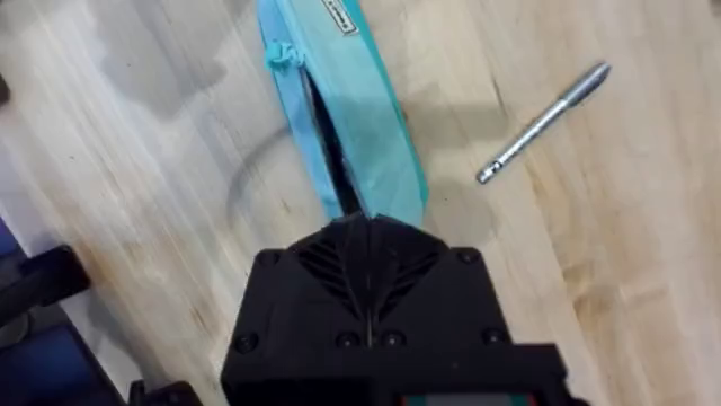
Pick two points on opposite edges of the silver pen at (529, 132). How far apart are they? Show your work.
Physical size ≈ 14.5 cm
Edge pixels: (476, 180), (608, 64)
Apparent size = √((608 − 476)² + (180 − 64)²) = 176 px
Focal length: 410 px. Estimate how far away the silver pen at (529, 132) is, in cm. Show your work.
Distance = focal length × physical size ÷ apparent size = 410 × 14.5 ÷ 176 = 33.8 cm
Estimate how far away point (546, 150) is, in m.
0.367
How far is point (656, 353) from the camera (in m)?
0.416
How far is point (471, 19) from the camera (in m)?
0.342
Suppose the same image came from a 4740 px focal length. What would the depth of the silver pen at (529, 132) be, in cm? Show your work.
Distance = focal length × physical size ÷ apparent size = 4740 × 14.5 ÷ 176 = 390.5 cm
